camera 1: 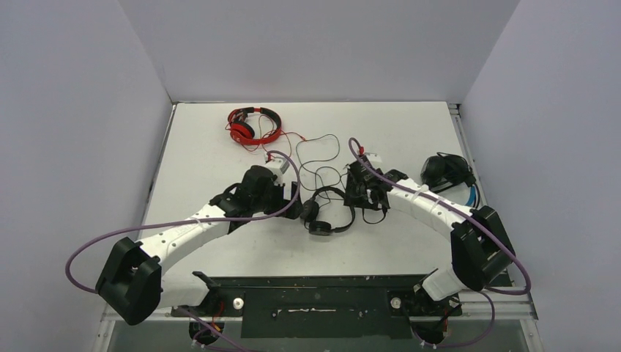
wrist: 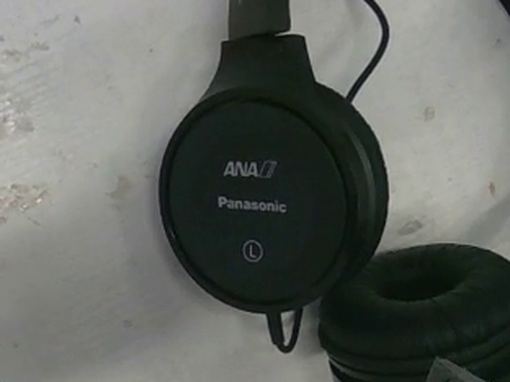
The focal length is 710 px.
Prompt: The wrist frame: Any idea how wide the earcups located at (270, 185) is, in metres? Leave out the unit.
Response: 0.066

